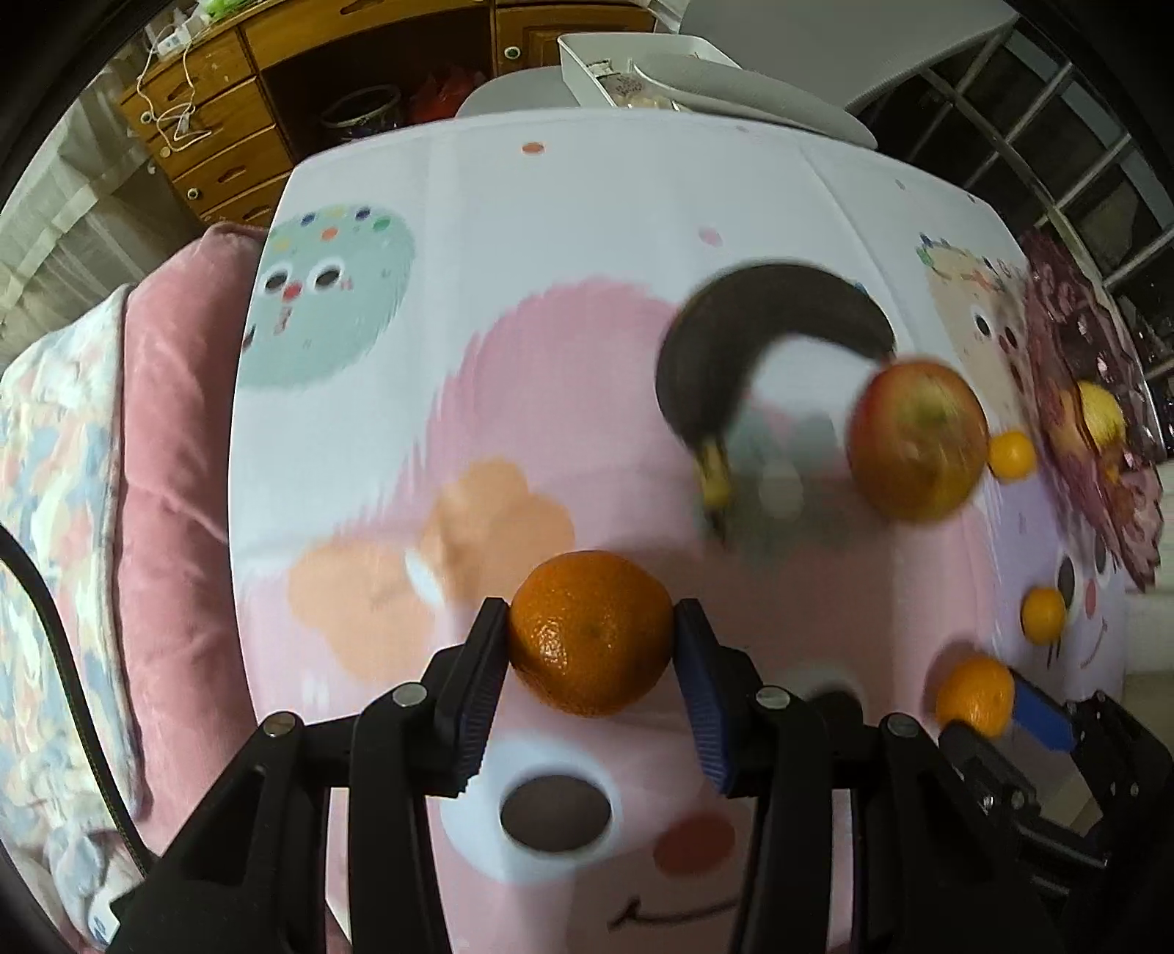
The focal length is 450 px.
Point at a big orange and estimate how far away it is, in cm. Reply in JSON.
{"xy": [588, 617], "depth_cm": 10.4}
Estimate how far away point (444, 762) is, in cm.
6.7
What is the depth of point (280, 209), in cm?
18.1
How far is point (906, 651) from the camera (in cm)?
15.7
